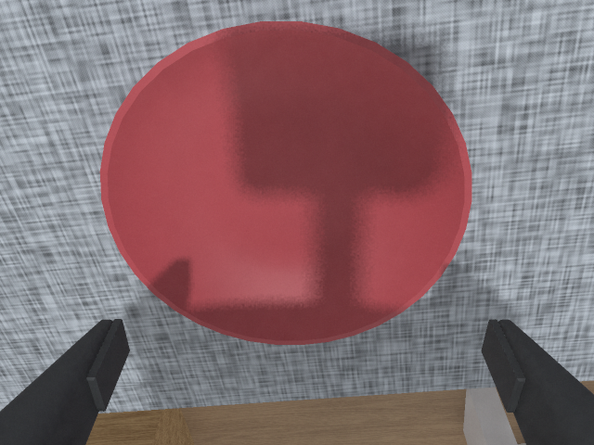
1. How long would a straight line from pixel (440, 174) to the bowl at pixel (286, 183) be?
0.07 m
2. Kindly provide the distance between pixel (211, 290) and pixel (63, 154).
0.10 m
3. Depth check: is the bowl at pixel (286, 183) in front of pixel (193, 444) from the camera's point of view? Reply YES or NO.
YES
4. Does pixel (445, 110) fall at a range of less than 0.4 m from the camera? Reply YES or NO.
YES
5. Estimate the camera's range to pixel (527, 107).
0.22 m
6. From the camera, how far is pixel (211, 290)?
0.25 m
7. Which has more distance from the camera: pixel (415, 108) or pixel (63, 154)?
pixel (63, 154)
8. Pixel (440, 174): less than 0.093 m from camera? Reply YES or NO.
NO
